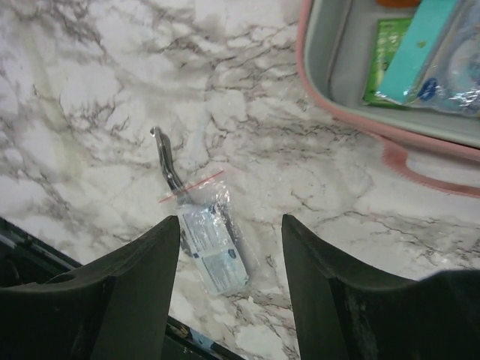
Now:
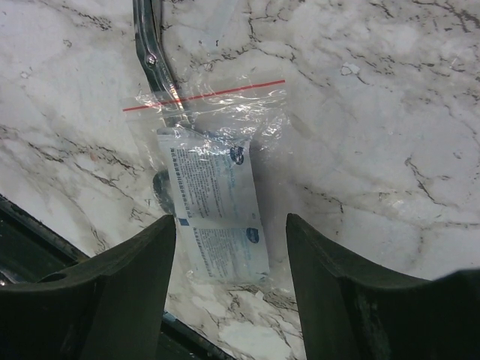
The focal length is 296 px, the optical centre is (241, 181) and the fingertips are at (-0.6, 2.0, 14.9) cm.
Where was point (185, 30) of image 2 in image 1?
[182, 160]
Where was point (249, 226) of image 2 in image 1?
[228, 248]
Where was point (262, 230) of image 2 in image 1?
[236, 249]
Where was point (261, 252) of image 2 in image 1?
[239, 264]
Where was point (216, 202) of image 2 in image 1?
[208, 238]
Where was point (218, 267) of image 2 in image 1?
[220, 281]
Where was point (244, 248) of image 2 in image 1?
[230, 264]
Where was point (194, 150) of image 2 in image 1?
[193, 212]
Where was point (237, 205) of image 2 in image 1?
[219, 237]
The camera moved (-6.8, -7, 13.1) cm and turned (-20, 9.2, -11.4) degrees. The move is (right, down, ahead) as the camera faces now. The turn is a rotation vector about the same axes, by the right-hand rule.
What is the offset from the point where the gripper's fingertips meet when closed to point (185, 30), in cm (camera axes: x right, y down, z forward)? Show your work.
Same point in image 1: (182, 160)
Lens distortion: small
Without the rotation = (182, 160) rotated by (20, -9.2, 11.4) degrees = (139, 27)
Shift in x = 139 − 185 = -46 px
Pixels from centre = 139 − 241 = -102 px
Depth = (focal length × move right − pixels from centre × move ahead) ÷ shift = (296 × (-6.8) − (-102) × 13.1) ÷ (-46) = (-2012.8 − (-1336.2)) ÷ (-46) = -676.6 ÷ (-46) = 14.7 cm
Right of the camera = (x − centre x) × depth ÷ focal length = (185 − 241) × 14.7 ÷ 296 = -2.8 cm
Down from the camera = (y − centre y) × depth ÷ focal length = (30 − 181) × 14.7 ÷ 296 = -7.5 cm
From the fingertips = (right, down, depth) − fingertips = (-2.8, -7.5, 14.7) − (-0.6, 2.0, 14.9) = (-2.2, -9.5, -0.2) cm
Would the fingertips close on that exact spot? no
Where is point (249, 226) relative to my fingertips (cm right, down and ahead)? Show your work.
Same point in image 1: (228, 248)
Lens distortion: small
Without the rotation = (228, 248) rotated by (20, -9.2, 11.4) degrees = (177, 135)
Shift in y = 135 − 226 = -91 px
Pixels from centre = 135 − 181 = -46 px
Depth = (focal length × move down − pixels from centre × move ahead) ÷ shift = (296 × (-7) − (-46) × 13.1) ÷ (-91) = (-2072 − (-602.6)) ÷ (-91) = -1469.4 ÷ (-91) = 16.1 cm
Right of the camera = (x − centre x) × depth ÷ focal length = (249 − 241) × 16.1 ÷ 296 = 0.4 cm
Down from the camera = (y − centre y) × depth ÷ focal length = (226 − 181) × 16.1 ÷ 296 = 2.4 cm
From the fingertips = (right, down, depth) − fingertips = (0.4, 2.4, 16.1) − (-0.6, 2.0, 14.9) = (1.0, 0.4, 1.2) cm
Would the fingertips close on that exact spot? maybe
